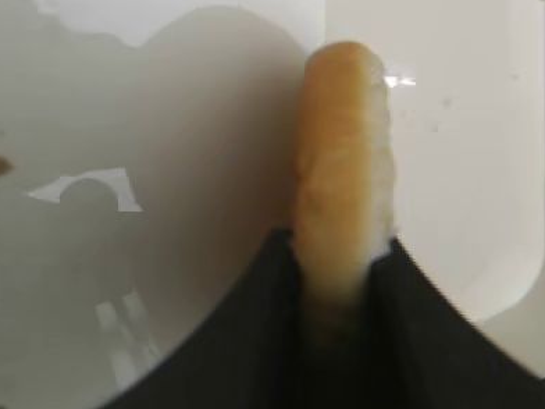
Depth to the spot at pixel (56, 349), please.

In this image, the depth of the spot at pixel (56, 349) is roughly 6.7 in.

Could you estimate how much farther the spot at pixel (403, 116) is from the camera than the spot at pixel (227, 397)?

With the spot at pixel (227, 397) set to zero depth, the spot at pixel (403, 116) sits at 4.6 in.

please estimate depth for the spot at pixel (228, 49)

The scene depth at the spot at pixel (228, 49) is 6.3 in.

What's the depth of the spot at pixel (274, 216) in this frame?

From where the picture was taken, the spot at pixel (274, 216) is about 7.2 in away.

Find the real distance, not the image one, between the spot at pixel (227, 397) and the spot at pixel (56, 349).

The straight-line distance between the spot at pixel (227, 397) and the spot at pixel (56, 349) is 4.4 in.

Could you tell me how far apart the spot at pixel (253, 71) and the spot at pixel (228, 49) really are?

The actual distance between the spot at pixel (253, 71) and the spot at pixel (228, 49) is close to 0.3 in.

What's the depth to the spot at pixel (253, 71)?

The scene depth at the spot at pixel (253, 71) is 6.5 in.

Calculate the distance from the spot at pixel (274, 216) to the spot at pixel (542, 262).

distance from the spot at pixel (274, 216) to the spot at pixel (542, 262) is roughly 4.1 in

